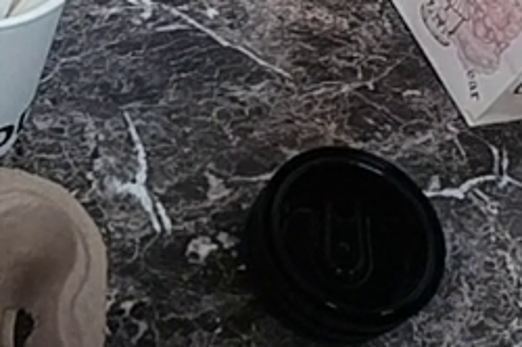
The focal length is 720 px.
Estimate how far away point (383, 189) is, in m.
0.336
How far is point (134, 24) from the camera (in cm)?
40.2
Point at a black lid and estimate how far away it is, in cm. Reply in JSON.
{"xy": [343, 235], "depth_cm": 33.2}
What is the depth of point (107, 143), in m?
0.355
